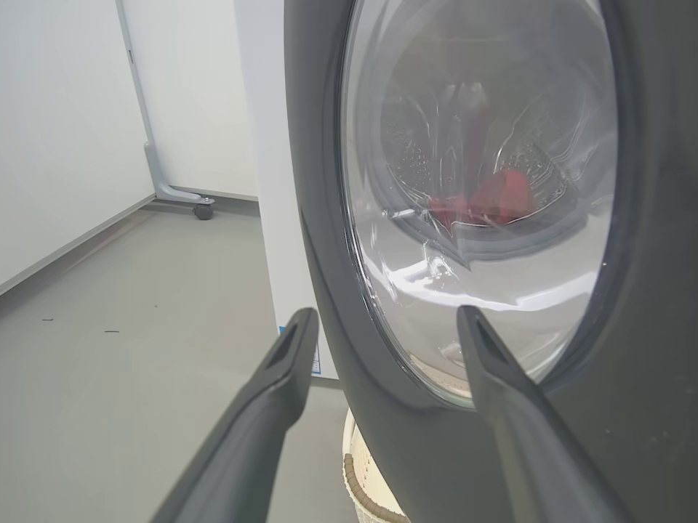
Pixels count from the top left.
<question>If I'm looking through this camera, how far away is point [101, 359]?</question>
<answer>56.7 cm</answer>
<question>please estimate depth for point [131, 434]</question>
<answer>48.6 cm</answer>
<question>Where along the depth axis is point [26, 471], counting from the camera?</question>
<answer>42.3 cm</answer>
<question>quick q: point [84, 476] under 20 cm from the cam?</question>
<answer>no</answer>
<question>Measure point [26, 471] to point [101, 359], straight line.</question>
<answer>17.5 cm</answer>
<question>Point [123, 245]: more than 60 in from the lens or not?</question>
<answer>no</answer>
